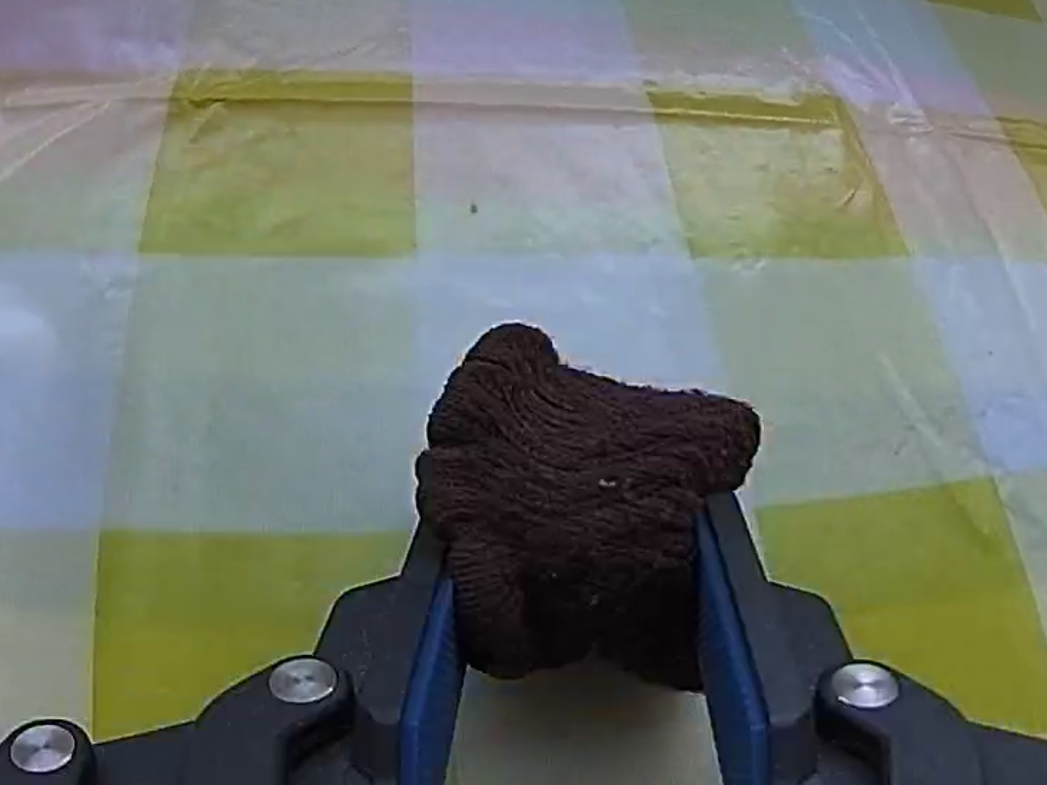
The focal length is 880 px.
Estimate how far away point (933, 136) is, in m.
0.227
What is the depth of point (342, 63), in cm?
19.6
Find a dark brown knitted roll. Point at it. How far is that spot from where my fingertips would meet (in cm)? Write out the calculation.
Where the fingertips would meet: pixel (575, 515), depth ~ 13.1 cm
Dark brown knitted roll: pixel (564, 485), depth ~ 10.7 cm
Forward = object depth - fingertip depth = 10.7 - 13.1 = -2.4 cm
Right of the fingertips ~ -0.1 cm
Down from the fingertips ~ -1.0 cm
Total distance = sqrt(forward**2 + right**2 + down**2) = sqrt((-2.4)**2 + (-0.1)**2 + (-1.0)**2) = 2.6 cm
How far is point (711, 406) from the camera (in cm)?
11.9
